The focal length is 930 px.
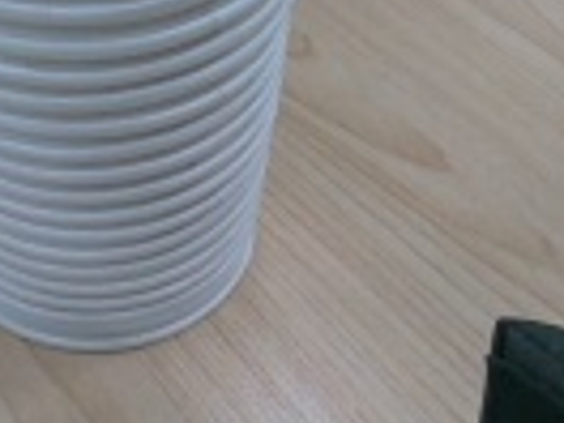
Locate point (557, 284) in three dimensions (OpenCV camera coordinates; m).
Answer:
(0.060, 0.017, 0.224)

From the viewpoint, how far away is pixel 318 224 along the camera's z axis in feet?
0.74

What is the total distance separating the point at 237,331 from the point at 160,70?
0.08 m

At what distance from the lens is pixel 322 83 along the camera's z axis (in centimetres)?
25.8

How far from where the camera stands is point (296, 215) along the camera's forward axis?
0.23m

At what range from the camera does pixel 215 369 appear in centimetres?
19.8

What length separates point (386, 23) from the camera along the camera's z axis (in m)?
0.28

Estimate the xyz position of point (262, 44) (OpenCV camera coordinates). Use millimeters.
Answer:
(-4, -27, 159)

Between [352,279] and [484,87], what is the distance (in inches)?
2.94

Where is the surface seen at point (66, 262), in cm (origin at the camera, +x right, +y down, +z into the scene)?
(-4.1, 1.0, 17.5)

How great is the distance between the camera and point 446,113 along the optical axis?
25.6 cm

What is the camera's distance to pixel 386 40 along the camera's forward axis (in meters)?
0.27

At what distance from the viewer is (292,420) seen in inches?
7.56

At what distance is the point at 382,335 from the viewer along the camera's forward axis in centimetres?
20.9

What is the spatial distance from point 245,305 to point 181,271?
2.6 cm

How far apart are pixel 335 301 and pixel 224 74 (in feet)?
0.25

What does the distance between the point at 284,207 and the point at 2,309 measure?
2.88 inches

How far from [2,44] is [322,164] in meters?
0.12
